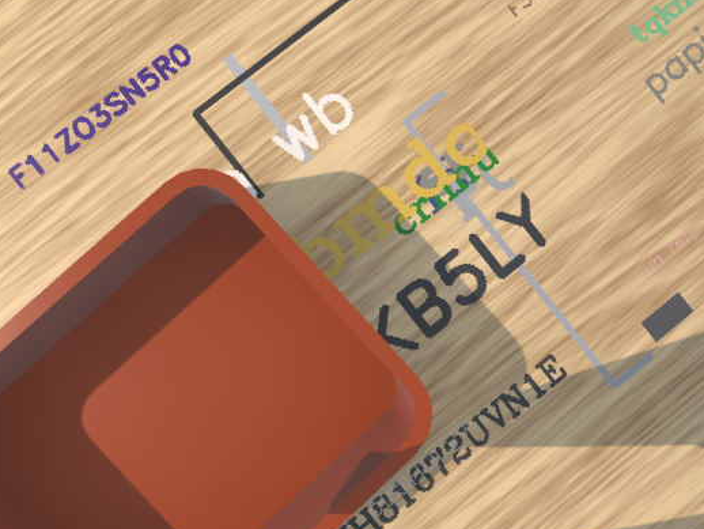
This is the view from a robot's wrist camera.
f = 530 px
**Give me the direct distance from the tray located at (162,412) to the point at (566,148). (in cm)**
16.1 cm.

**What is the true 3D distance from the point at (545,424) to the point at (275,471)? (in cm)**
9.2 cm.

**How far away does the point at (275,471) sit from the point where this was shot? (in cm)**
17.1 cm.

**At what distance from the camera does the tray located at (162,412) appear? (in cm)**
16.9 cm.

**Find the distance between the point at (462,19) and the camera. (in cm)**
18.3 cm.

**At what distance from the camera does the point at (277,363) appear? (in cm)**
17.2 cm.

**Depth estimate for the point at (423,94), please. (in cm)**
18.1 cm.

